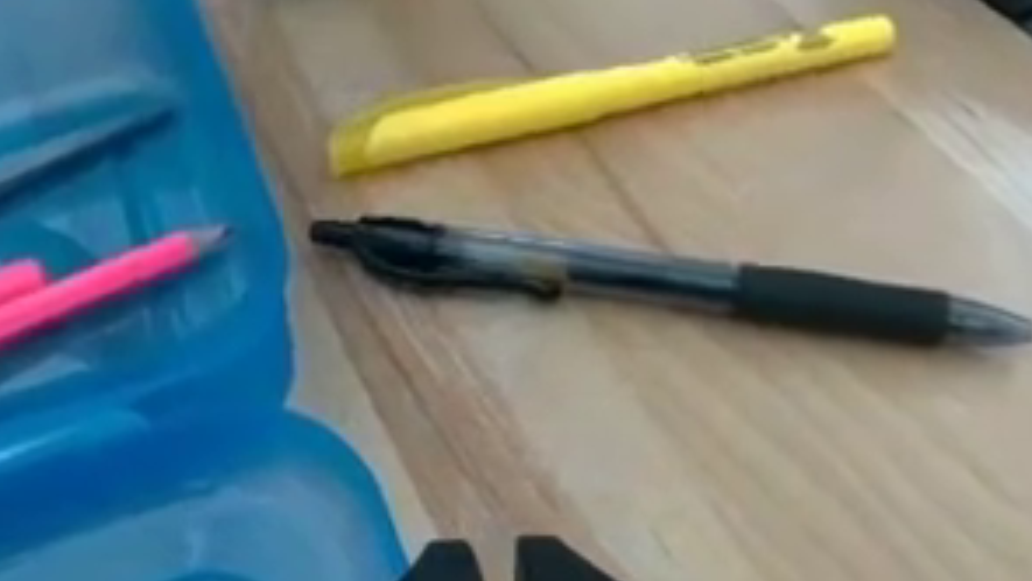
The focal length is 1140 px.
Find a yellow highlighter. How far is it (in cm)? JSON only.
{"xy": [613, 85], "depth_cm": 26.2}
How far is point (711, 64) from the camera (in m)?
0.265
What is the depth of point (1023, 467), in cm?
20.1
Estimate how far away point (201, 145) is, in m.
0.270
